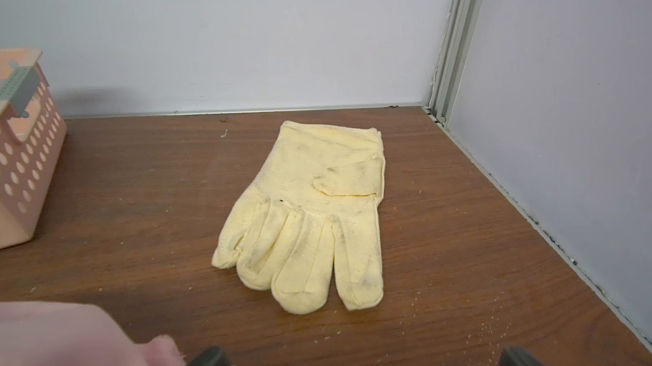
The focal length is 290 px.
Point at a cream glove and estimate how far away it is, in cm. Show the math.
Location: (316, 213)
Endpoints: (228, 216), (378, 219)
Apparent size = √((378 − 228)² + (219 − 216)²) = 150 px
Physical size ≈ 13.3 cm
Distance from the camera = focal length × physical size / apparent size = 290 × 13.3 / 150 = 25.7 cm
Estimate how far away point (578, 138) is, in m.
0.292
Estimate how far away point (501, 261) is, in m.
0.255
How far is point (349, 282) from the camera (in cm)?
21.0
